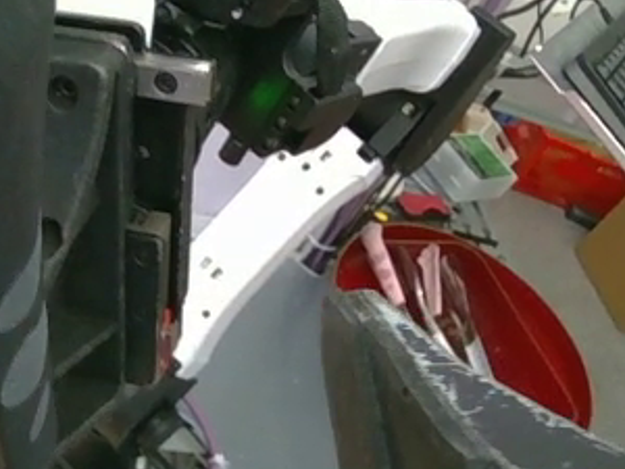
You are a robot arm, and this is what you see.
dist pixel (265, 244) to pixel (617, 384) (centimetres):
215
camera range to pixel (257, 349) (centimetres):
85
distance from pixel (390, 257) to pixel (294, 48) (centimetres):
68
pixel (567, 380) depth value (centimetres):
99
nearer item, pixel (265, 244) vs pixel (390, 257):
pixel (265, 244)
